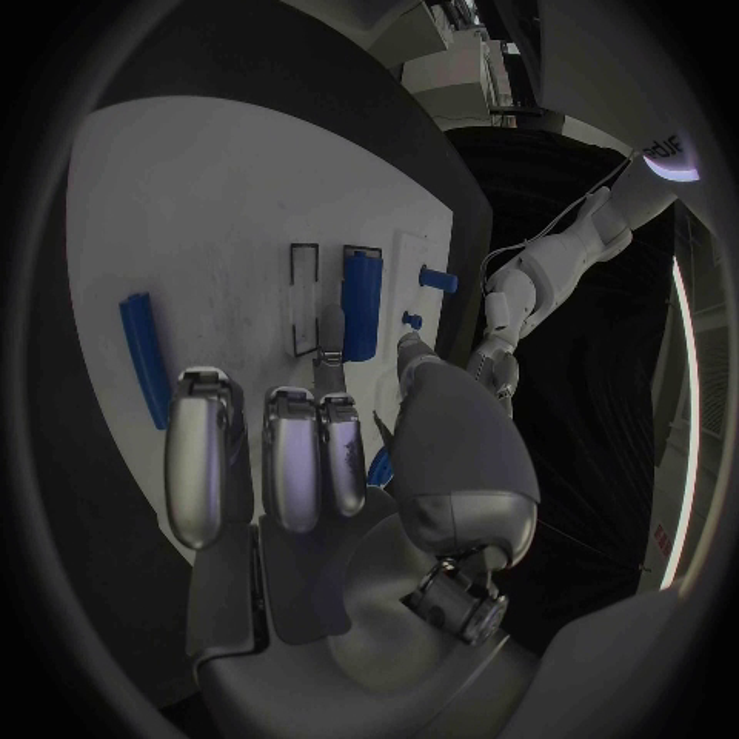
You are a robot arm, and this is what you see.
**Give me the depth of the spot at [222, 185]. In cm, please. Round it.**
7

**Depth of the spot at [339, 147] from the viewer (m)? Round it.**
0.11

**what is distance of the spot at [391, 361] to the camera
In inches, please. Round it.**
9

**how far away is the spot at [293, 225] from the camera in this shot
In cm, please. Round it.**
11

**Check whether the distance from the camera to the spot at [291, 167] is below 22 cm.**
yep

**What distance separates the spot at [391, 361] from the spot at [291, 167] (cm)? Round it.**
18

